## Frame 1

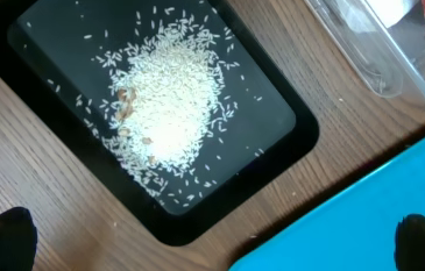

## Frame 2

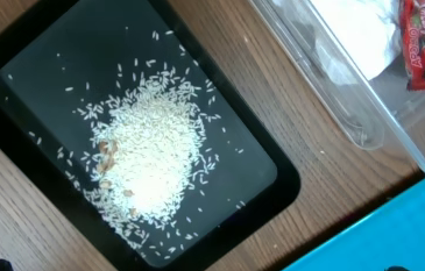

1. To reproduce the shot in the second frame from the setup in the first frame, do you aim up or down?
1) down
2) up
2
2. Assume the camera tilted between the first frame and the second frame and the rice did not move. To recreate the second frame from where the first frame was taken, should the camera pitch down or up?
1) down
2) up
2
